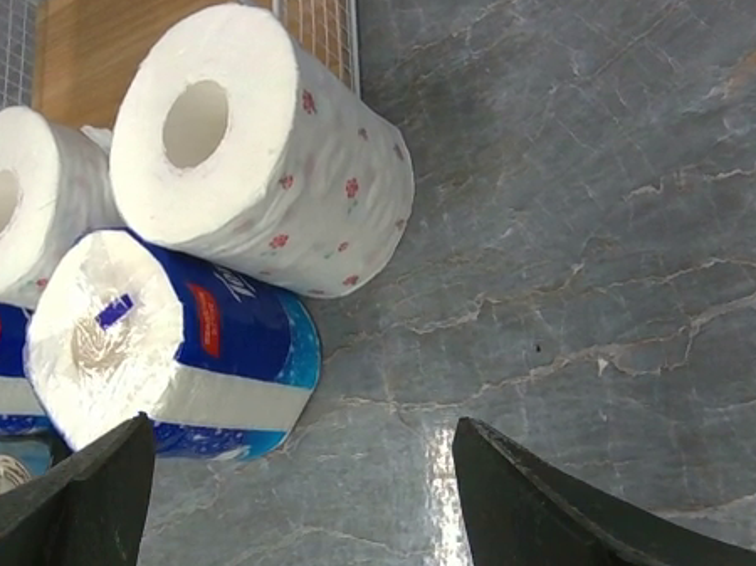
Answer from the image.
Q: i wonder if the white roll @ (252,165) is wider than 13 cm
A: no
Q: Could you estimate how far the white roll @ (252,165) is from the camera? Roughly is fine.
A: Close to 26 cm.
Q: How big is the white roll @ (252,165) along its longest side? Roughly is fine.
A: I'd say 15 cm.
